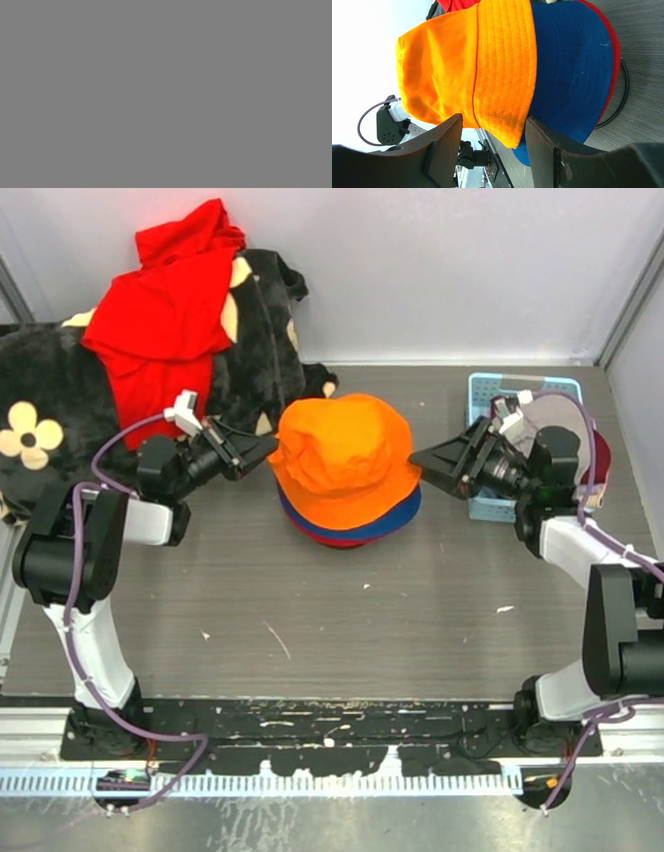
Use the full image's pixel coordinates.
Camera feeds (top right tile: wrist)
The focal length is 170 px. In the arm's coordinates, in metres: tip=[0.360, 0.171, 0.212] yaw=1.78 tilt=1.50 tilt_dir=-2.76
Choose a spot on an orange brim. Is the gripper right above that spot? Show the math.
Orange brim: pixel (504, 117)
Spot straight below the gripper: (500, 117)
Offset right in the picture ≈ 0.000 m
Offset up in the picture ≈ 0.001 m
Picture right, in the arm's axes = (cos(yaw), sin(yaw)) = (cos(1.78), sin(1.78)) = (-0.208, 0.978)
Picture up, in the arm's axes = (-sin(yaw), cos(yaw)) = (-0.978, -0.208)
Move = offset right × picture right + offset up × picture up = 0.000 × (-0.208, 0.978) + 0.001 × (-0.978, -0.208) = (-0.001, 0.000) m
New position = tip + move = (0.360, 0.171) + (-0.001, 0.000) = (0.359, 0.171) m
Length of the move = √((-0.001)² + 0.000²) = 0.001 m
Lined up (within 0.02 m)? 0.001 < 0.02, so yes
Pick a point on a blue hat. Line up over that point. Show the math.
Blue hat: pixel (571, 70)
Spot straight below the gripper: (500, 117)
Offset right in the picture ≈ 0.042 m
Offset up in the picture ≈ 0.039 m
Picture right, in the arm's axes = (cos(yaw), sin(yaw)) = (cos(1.78), sin(1.78)) = (-0.208, 0.978)
Picture up, in the arm's axes = (-sin(yaw), cos(yaw)) = (-0.978, -0.208)
Move = offset right × picture right + offset up × picture up = 0.042 × (-0.208, 0.978) + 0.039 × (-0.978, -0.208) = (-0.047, 0.033) m
New position = tip + move = (0.360, 0.171) + (-0.047, 0.033) = (0.313, 0.204) m
Length of the move = √((-0.047)² + 0.033²) = 0.057 m
Already lined up (within 0.02 m)? 0.057 ≥ 0.02, so no
